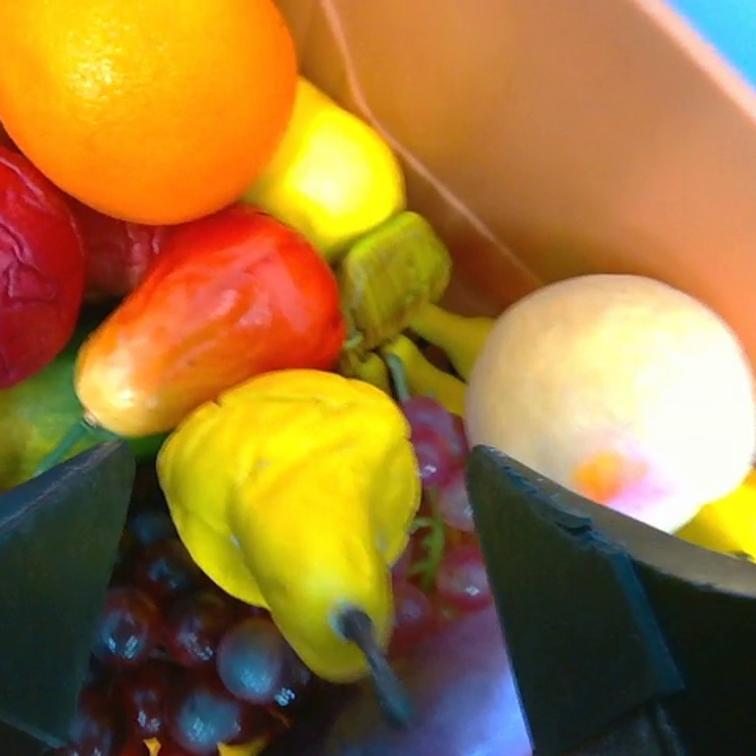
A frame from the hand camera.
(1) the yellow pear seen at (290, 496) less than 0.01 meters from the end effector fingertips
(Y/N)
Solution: N
